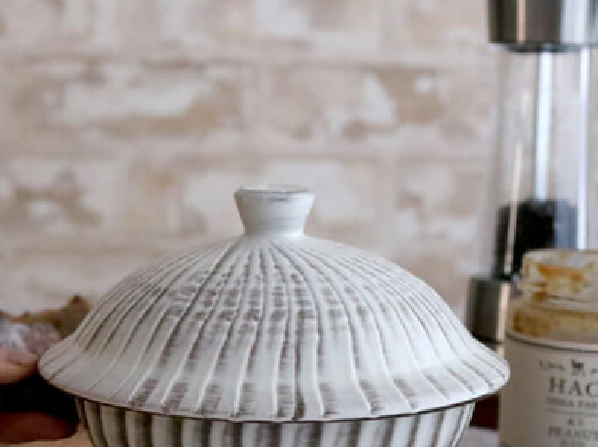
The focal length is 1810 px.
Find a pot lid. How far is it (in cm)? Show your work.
Position in the image: (273, 333)
Endpoints: (54, 347), (505, 365)
Apparent size = √((505 - 54)² + (365 - 347)²) = 451 px
Actual size ≈ 13.7 cm
Depth = focal length · actual size / apparent size = 1810 · 13.7 / 451 = 55.0 cm
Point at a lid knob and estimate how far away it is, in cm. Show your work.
Position in the image: (274, 210)
Endpoints: (238, 209), (311, 210)
Apparent size = √((311 - 238)² + (210 - 209)²) = 73 px
Actual size ≈ 2.3 cm
Depth = focal length · actual size / apparent size = 1810 · 2.3 / 73 = 57.0 cm
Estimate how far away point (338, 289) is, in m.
0.552
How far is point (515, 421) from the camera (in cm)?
68.1
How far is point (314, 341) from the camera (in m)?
0.538
